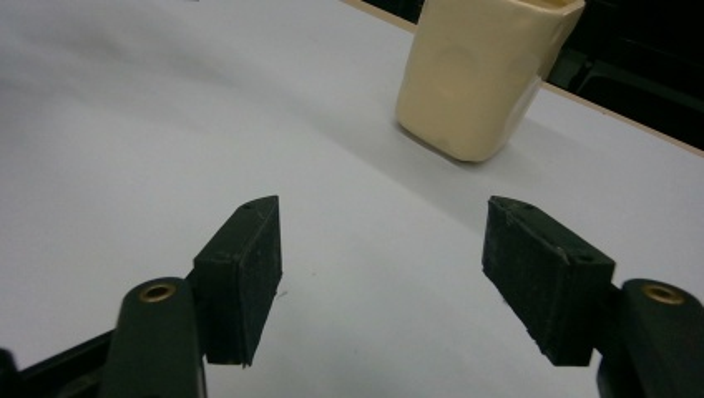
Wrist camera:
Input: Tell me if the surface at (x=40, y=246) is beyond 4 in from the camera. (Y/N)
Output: Y
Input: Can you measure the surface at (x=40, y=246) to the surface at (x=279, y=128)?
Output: It comes to 6.0 in.
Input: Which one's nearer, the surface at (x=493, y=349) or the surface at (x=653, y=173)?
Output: The surface at (x=493, y=349).
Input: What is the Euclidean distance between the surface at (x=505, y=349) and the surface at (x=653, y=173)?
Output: Approximately 10.1 in.
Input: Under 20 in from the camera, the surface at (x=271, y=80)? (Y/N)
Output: Y
